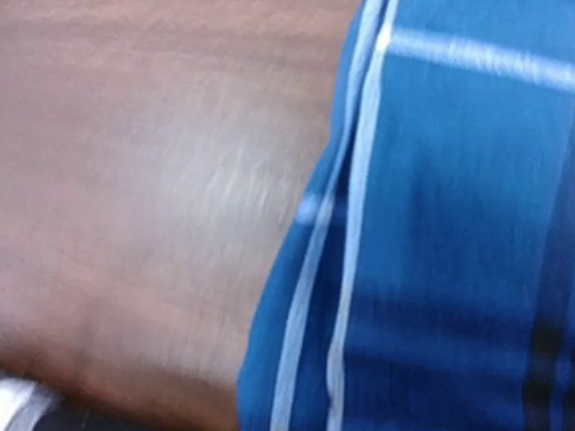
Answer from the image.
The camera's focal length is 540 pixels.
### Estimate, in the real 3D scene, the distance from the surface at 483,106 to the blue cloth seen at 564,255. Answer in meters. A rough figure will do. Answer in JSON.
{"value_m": 0.03}

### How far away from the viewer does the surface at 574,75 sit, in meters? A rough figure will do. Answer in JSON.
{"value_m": 0.08}

